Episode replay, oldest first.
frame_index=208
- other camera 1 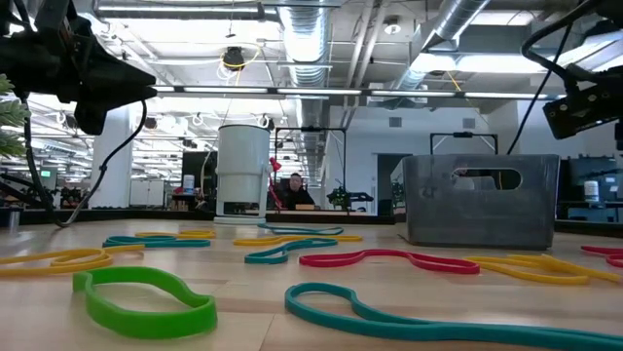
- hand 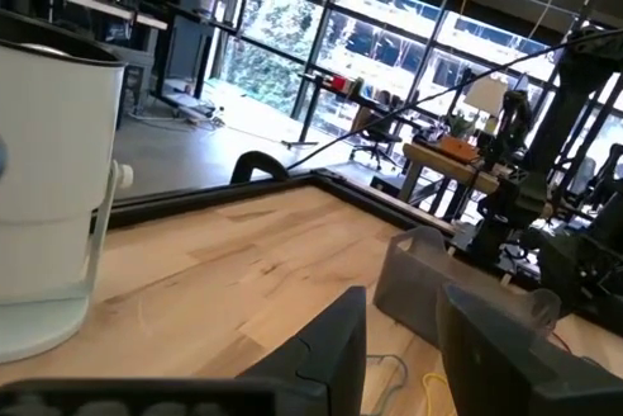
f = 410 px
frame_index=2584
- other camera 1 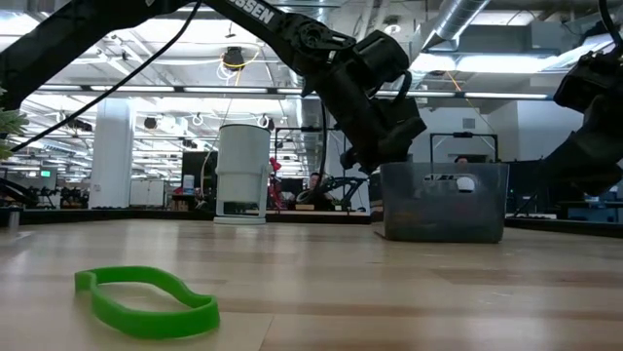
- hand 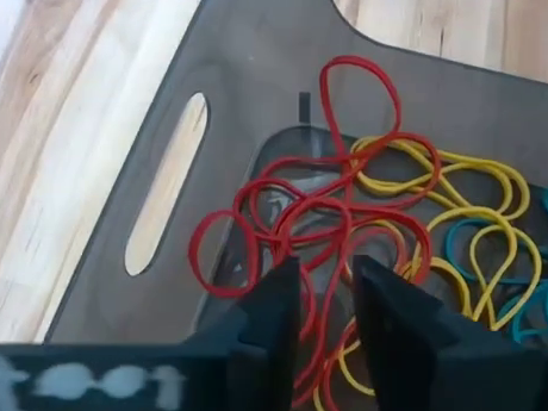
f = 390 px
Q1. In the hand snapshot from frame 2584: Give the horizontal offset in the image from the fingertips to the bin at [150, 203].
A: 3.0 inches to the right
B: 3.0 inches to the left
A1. B

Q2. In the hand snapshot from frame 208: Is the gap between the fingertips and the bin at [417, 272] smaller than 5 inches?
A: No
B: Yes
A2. A

